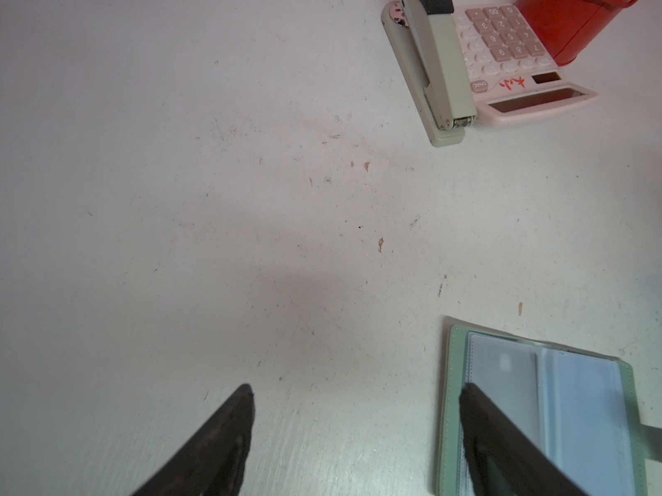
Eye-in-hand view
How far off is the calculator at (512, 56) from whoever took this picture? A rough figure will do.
approximately 244mm
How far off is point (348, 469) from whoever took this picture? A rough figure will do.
approximately 173mm
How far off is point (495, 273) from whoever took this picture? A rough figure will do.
approximately 213mm
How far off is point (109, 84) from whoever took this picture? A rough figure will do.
approximately 225mm
